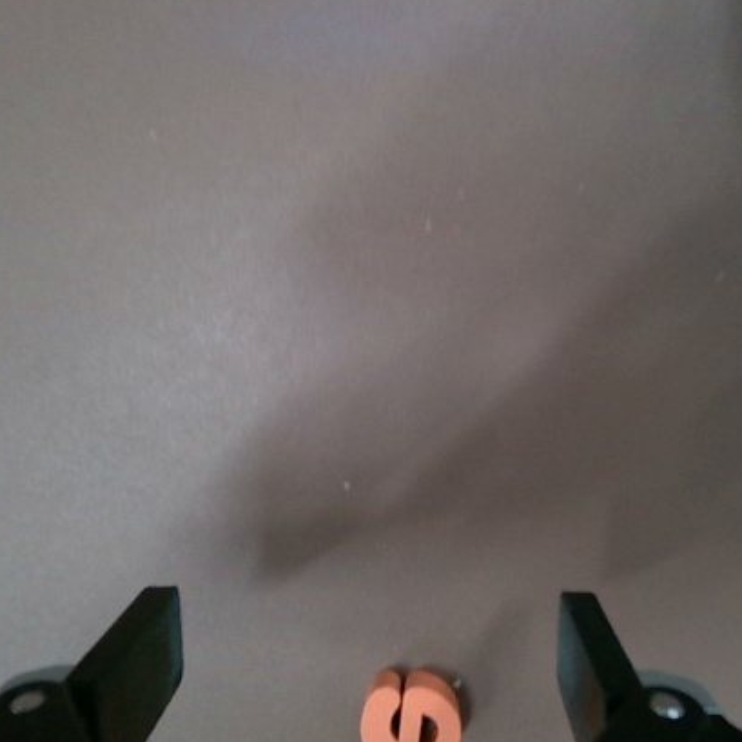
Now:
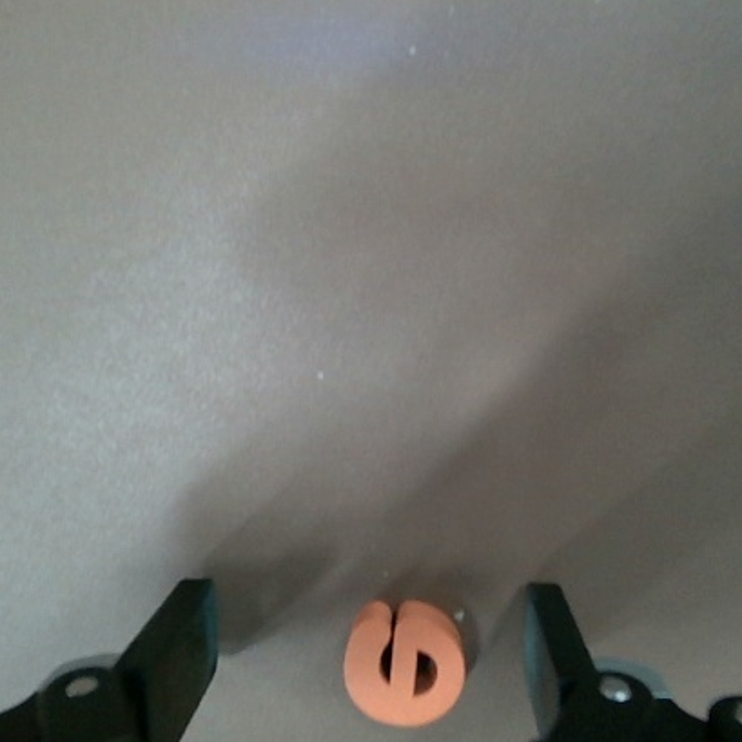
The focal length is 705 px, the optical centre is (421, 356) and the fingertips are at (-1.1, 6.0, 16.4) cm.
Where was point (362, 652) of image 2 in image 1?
[375, 715]
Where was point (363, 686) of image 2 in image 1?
out of view
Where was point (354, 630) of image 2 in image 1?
[369, 696]
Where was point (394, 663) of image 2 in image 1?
[402, 724]
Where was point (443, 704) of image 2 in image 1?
out of view
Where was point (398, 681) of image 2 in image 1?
[405, 738]
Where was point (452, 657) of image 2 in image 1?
[451, 719]
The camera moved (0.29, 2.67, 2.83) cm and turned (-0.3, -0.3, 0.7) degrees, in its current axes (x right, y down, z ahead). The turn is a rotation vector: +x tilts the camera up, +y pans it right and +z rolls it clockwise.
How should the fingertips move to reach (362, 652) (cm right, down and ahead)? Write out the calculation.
Same point in image 1: (375, 715)
Lens distortion: small
Corrected for the turn = (375, 715) rotated by (0.3, 0.3, -0.7) degrees = (383, 711)
Shift in y = 711 − 652 = 59 px
Pixels from centre = 711 − 356 = 355 px
Depth = (focal length × move down − pixels from centre × move ahead) / shift = (705 × 2.67 − 355 × 2.83) / 59 = (1882.35 − 1004.65) / 59 = 877.7 / 59 = 14.9 cm
Right of the camera = (x − centre x) × depth / focal length = (362 − 421) × 14.9 / 705 = -1.2 cm
Down from the camera = (y − centre y) × depth / focal length = (652 − 356) × 14.9 / 705 = 6.3 cm
Offset = (right, down, depth) − fingertips = (-1.2, 6.3, 14.9) − (-1.1, 6.0, 16.4) = (-0.1, 0.3, -1.5) cm
Would the fingertips close on that exact spot? yes
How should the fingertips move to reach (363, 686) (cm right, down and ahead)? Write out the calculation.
Same point in image 1: out of view, so can't triangulate
Estimated depth ≈ 14.8 cm
Right of the camera = (x − centre x) × depth / focal length = (363 − 421) × 14.8 / 705 = -1.2 cm
Down from the camera = (y − centre y) × depth / focal length = (686 − 356) × 14.8 / 705 = 6.9 cm
Offset = (right, down, depth) − fingertips = (-1.2, 6.9, 14.8) − (-1.1, 6.0, 16.4) = (-0.1, 0.9, -1.6) cm
Would the fingertips close on that exact spot? yes
